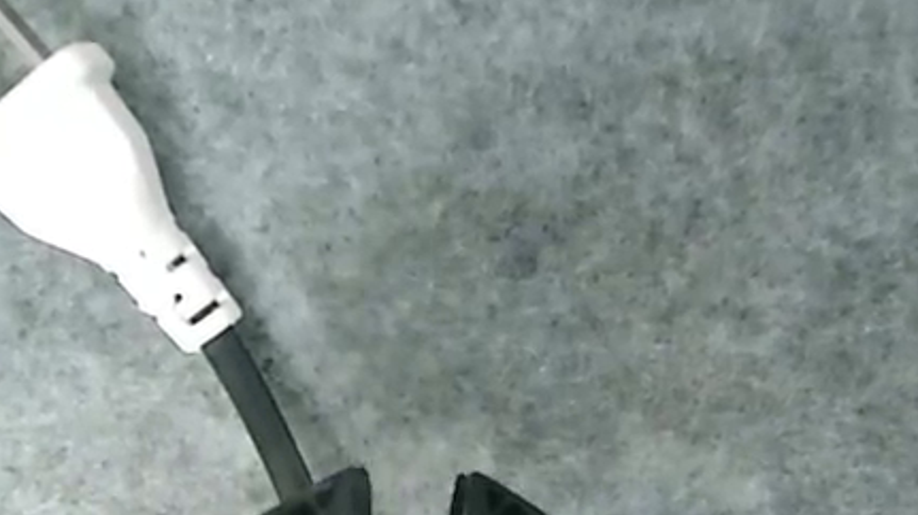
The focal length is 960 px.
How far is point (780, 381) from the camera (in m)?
0.133
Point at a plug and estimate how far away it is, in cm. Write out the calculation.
Pixel: (56, 156)
Edge pixels: (24, 230), (118, 93)
Apparent span = √((118 - 24)² + (230 - 93)²) = 166 px
Physical span ≈ 2.1 cm
Depth = focal length · physical span / apparent span = 960 · 2.1 / 166 = 12.1 cm
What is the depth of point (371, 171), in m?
0.129
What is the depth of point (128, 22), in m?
0.127
